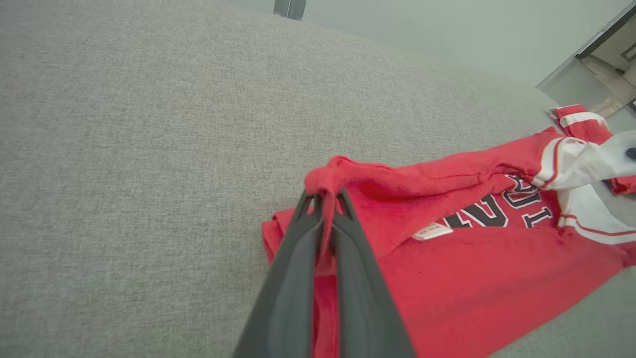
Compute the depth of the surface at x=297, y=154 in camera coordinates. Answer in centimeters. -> Approx. 19.2 cm
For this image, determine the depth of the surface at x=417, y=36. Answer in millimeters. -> Approx. 677 mm
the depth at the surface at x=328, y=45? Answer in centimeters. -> Approx. 30.5 cm
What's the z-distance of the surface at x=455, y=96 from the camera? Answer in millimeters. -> Approx. 329 mm
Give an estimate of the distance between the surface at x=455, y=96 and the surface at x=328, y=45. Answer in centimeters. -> Approx. 18.7 cm
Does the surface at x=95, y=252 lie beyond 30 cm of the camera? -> No
